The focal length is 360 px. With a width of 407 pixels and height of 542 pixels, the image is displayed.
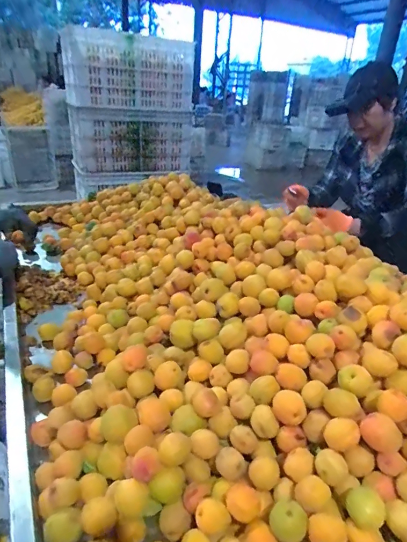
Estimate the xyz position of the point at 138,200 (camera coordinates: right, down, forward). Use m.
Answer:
(-0.221, -0.238, 1.237)

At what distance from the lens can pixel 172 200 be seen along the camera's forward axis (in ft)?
3.770

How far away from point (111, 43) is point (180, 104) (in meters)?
0.362

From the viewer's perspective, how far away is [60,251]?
114.3 centimetres

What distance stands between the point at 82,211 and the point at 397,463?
114.5 centimetres

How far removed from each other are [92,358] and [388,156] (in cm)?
119.2

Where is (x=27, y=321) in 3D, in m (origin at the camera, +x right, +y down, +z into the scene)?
(-0.400, 0.115, 0.827)

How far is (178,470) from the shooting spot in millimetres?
458

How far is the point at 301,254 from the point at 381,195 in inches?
31.07

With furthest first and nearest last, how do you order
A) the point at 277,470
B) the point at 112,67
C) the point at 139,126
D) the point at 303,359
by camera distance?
the point at 139,126
the point at 112,67
the point at 303,359
the point at 277,470

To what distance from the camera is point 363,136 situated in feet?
4.442

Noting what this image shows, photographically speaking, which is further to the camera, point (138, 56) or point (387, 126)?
point (138, 56)

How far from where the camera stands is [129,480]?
1.431 ft

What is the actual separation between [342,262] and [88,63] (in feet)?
3.947

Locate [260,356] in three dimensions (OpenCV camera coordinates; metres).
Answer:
(0.082, 0.125, 0.530)

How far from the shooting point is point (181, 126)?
1.588 metres

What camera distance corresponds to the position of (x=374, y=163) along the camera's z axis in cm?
132.7

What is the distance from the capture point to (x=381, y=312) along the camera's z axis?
0.524 meters

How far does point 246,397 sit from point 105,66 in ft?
4.422

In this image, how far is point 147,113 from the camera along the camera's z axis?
154.7 centimetres

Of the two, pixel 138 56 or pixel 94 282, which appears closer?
pixel 94 282

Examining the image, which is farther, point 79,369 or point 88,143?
point 88,143

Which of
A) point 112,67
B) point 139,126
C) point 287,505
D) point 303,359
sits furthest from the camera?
point 139,126
